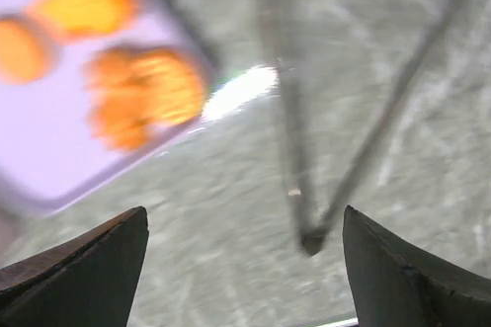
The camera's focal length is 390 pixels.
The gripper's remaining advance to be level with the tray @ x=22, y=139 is 125 mm.
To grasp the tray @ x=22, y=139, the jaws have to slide left.
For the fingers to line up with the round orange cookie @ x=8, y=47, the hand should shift 149 mm left.
